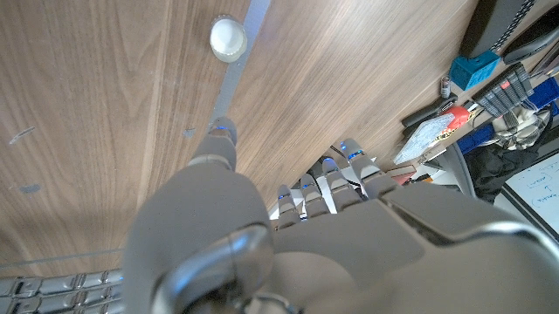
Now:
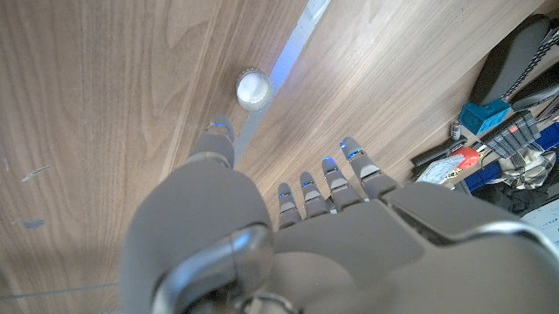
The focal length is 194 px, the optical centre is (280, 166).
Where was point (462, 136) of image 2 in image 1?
[452, 94]
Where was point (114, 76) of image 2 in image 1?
[82, 25]
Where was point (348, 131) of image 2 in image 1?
[331, 86]
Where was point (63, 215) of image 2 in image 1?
[57, 179]
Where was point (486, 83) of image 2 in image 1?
[475, 32]
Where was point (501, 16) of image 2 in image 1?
out of view
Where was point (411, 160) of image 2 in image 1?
[401, 121]
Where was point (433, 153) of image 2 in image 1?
[423, 112]
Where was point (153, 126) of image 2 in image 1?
[131, 83]
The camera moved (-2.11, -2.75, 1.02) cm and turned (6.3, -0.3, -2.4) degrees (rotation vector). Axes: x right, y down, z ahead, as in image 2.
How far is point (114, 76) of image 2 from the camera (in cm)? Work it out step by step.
Same point in image 1: (82, 25)
Lens distortion: small, but non-square pixels can throw off triangulation
Estimated depth ≈ 17.2 cm
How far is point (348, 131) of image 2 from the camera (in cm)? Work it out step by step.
Same point in image 1: (331, 86)
Lens distortion: small, but non-square pixels can throw off triangulation
Estimated depth ≈ 31.5 cm
